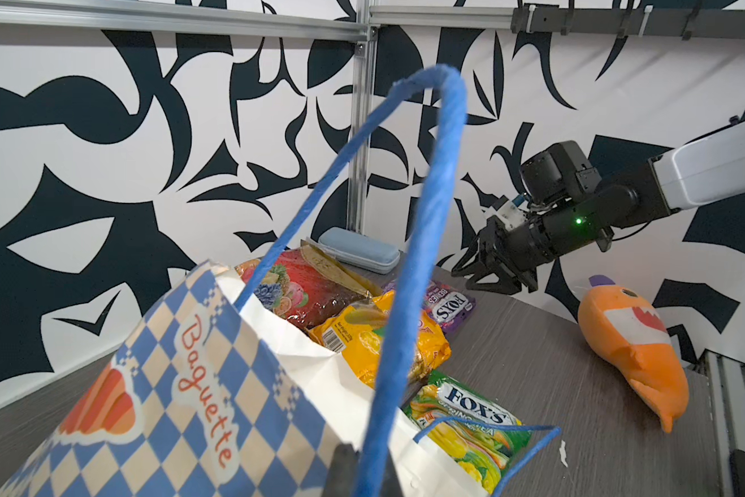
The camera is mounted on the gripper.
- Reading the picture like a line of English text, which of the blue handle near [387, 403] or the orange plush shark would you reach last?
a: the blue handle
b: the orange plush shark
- b
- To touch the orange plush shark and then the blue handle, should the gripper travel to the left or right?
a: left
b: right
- a
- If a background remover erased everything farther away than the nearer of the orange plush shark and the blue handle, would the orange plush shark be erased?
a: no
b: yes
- b
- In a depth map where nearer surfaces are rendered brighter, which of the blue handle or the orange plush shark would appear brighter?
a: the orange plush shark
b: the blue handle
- b
